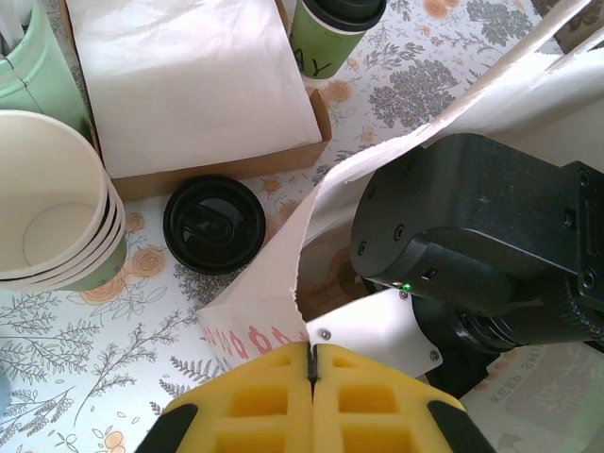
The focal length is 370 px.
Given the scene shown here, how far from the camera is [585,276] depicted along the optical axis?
0.118 metres

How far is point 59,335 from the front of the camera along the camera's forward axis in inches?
11.79

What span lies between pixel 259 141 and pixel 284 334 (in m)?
0.262

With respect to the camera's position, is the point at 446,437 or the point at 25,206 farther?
the point at 25,206

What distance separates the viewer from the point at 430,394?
6.6 centimetres

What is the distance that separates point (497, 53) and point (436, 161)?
1.852ft

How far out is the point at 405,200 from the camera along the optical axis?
0.128 metres

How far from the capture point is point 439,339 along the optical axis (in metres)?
0.212

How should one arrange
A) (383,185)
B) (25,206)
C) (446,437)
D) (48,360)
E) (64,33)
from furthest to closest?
(64,33) → (48,360) → (25,206) → (383,185) → (446,437)

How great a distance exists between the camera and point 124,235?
0.262 meters

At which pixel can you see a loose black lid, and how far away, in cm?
[215,224], 34.4 cm

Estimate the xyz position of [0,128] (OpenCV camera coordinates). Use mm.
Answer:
(-159, -51, 190)

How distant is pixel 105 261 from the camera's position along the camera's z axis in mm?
238

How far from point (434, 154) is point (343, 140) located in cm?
32.2

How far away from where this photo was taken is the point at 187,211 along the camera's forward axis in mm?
333

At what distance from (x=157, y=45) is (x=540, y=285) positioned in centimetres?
37.1

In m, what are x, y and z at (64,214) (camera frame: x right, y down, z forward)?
(-0.184, -0.009, 0.278)

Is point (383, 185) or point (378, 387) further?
point (383, 185)
